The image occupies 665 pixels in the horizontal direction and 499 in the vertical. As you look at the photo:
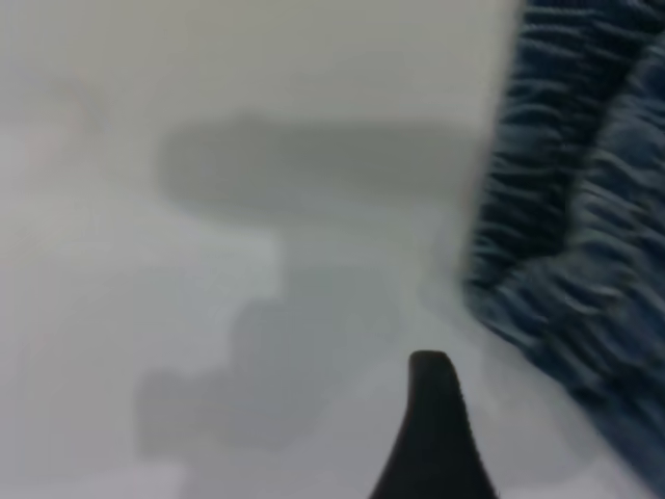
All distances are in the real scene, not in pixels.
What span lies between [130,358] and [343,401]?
0.206 ft

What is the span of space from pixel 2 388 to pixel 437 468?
0.14m

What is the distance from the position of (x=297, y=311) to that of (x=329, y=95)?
6.3 centimetres

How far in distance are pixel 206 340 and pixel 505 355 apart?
3.51 inches

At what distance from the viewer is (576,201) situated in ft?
0.55

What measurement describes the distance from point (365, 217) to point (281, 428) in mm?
67

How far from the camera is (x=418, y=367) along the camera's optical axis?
118mm

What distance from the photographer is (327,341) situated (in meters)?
0.19

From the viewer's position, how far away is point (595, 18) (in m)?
0.18

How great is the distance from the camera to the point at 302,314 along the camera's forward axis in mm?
186

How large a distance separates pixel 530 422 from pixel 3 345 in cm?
15.5

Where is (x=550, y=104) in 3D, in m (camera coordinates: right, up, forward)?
(0.060, 0.043, 0.181)

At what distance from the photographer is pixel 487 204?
7.30 inches

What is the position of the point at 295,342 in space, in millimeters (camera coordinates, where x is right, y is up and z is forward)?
(-13, -25, 187)

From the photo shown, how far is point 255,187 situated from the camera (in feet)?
0.60

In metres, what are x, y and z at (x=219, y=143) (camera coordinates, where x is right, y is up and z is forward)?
(-0.034, 0.032, 0.181)

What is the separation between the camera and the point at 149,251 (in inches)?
7.13

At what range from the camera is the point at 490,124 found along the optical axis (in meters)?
0.19
